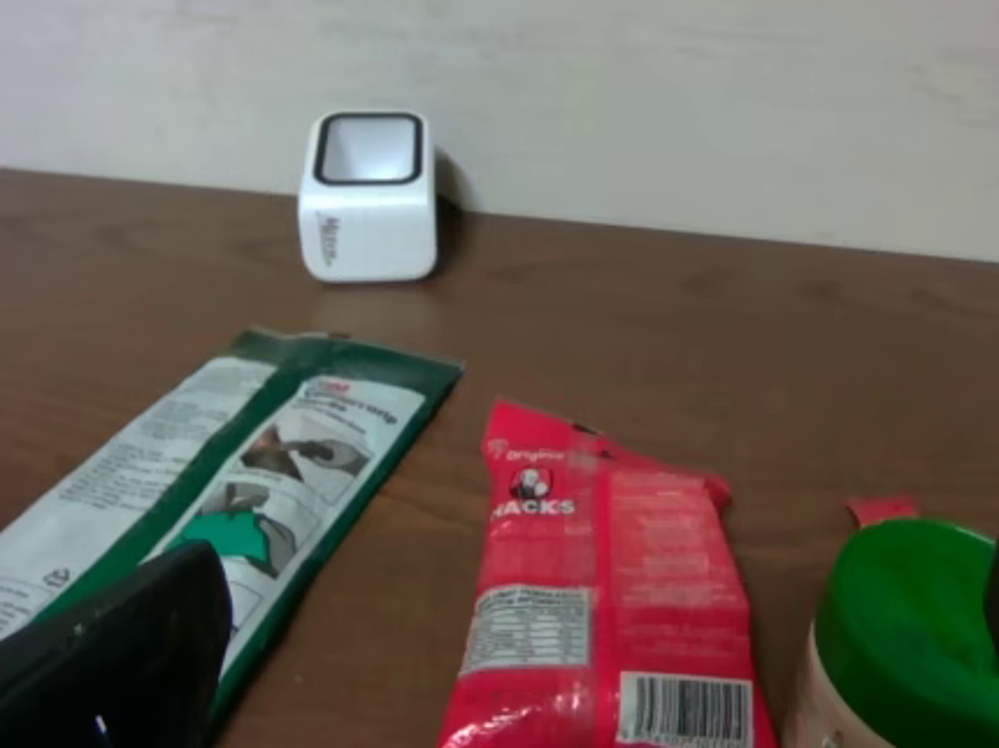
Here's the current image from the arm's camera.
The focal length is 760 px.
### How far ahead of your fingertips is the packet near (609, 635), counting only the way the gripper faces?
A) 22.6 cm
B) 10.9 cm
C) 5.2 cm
B)

